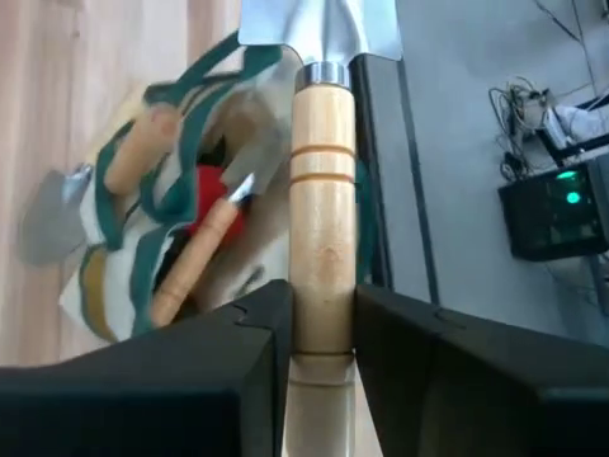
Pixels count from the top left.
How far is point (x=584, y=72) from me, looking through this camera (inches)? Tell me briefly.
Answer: The depth of point (x=584, y=72) is 176.9 inches.
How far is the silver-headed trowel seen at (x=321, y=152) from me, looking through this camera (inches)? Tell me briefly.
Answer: The depth of the silver-headed trowel seen at (x=321, y=152) is 3.9 inches.
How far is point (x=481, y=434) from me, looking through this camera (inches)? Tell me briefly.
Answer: The depth of point (x=481, y=434) is 2.0 inches.
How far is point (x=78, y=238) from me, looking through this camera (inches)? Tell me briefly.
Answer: The depth of point (x=78, y=238) is 11.4 inches.
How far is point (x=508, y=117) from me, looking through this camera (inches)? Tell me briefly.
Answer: The depth of point (x=508, y=117) is 132.1 inches.
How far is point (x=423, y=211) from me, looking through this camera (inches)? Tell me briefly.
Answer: The depth of point (x=423, y=211) is 92.5 inches.
